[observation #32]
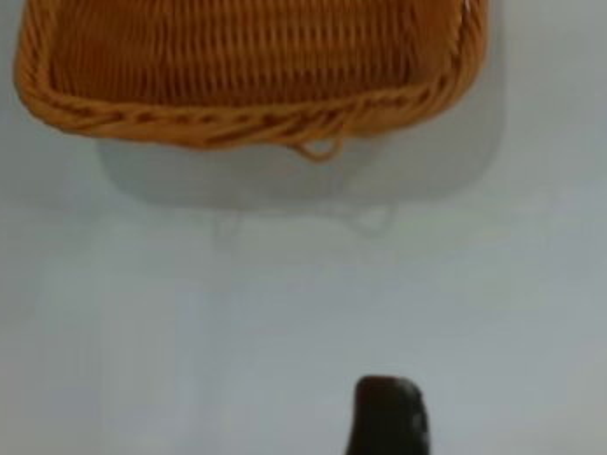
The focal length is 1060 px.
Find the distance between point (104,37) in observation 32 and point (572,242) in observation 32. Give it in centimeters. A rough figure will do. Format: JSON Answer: {"value_cm": 23}
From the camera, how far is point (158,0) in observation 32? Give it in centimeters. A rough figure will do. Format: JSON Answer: {"value_cm": 53}
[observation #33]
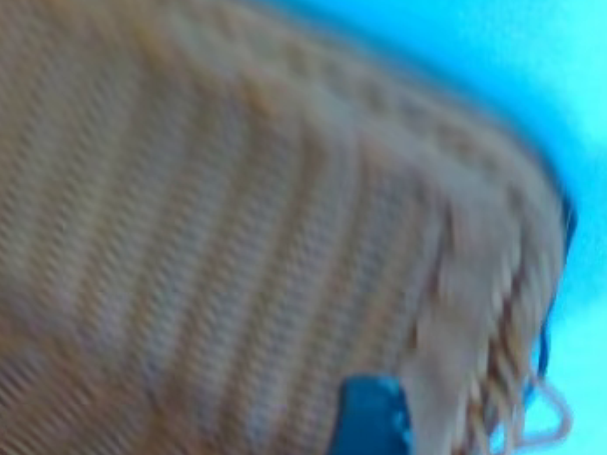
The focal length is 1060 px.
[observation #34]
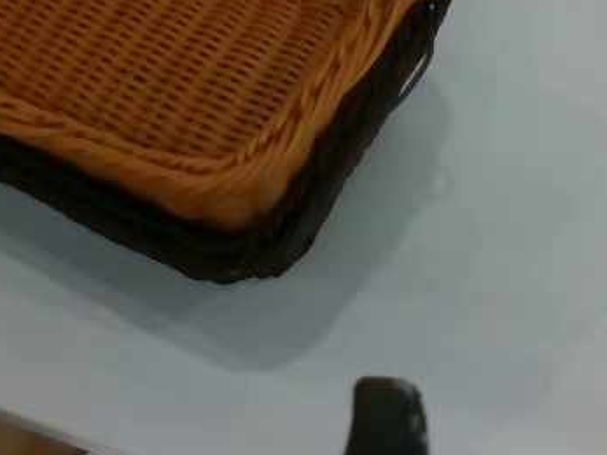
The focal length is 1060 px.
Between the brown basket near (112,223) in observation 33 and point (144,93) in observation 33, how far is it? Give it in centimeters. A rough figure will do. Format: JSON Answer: {"value_cm": 6}
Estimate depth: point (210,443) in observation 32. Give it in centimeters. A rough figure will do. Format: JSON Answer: {"value_cm": 47}
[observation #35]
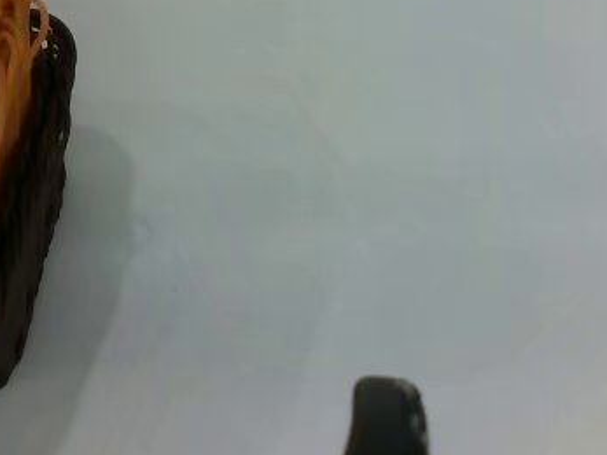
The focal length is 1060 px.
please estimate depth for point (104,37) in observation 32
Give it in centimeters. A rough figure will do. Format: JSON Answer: {"value_cm": 48}
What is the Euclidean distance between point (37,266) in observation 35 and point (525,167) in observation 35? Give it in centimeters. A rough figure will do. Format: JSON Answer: {"value_cm": 25}
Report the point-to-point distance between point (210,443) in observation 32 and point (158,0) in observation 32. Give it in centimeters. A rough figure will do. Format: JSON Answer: {"value_cm": 22}
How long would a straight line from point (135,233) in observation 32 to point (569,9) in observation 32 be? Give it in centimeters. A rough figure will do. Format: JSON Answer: {"value_cm": 23}
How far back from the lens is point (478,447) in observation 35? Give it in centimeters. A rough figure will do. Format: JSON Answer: {"value_cm": 48}
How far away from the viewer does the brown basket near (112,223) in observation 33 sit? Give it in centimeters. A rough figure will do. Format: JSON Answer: {"value_cm": 48}
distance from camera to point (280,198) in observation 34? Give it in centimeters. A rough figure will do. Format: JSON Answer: {"value_cm": 43}
